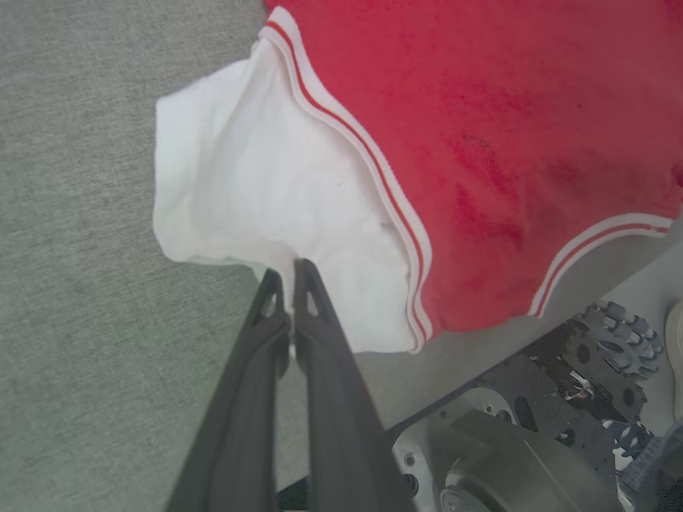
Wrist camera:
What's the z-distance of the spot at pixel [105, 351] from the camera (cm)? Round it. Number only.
13
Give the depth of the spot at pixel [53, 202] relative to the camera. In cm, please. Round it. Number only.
12
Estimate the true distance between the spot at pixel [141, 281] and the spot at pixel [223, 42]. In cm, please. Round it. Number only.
11
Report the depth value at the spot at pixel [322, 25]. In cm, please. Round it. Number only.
15
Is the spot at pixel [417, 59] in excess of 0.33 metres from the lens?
no
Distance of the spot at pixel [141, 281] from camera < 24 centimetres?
yes
